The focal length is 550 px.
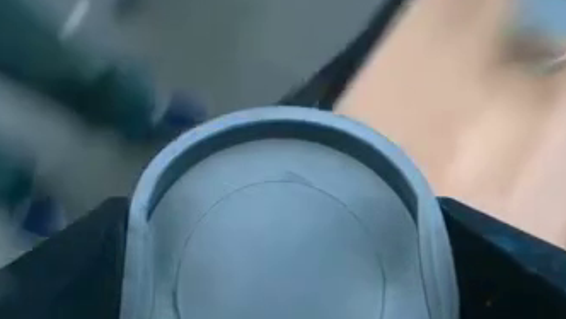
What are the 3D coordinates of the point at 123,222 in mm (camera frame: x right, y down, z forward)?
(-27, 11, 93)

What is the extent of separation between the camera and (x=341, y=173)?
115mm

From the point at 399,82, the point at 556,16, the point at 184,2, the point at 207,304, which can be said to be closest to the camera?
the point at 207,304

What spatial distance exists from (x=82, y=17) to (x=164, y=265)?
1.568m

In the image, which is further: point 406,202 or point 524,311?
point 406,202

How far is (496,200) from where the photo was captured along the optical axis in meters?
0.436

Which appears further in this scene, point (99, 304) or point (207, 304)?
point (207, 304)

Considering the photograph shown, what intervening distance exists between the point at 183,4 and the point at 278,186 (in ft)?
4.883

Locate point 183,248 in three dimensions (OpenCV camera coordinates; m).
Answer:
(-0.020, 0.017, 0.109)

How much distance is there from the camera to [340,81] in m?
0.487

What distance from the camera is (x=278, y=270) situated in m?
0.109

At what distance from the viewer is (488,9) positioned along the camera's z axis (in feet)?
1.658

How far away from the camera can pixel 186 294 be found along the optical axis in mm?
107

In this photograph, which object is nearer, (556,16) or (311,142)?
(311,142)

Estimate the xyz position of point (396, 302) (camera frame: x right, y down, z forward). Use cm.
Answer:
(2.1, 2.6, 10.7)

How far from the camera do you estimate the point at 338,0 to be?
1.428m

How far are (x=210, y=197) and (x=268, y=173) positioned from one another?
1.3cm

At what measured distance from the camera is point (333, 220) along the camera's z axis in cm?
11.2

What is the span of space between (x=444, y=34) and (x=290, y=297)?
0.436m

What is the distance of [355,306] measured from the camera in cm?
10.7

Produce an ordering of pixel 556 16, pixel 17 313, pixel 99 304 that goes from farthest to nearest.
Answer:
1. pixel 556 16
2. pixel 99 304
3. pixel 17 313

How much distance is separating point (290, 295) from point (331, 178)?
0.081ft

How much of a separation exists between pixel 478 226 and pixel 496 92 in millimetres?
409
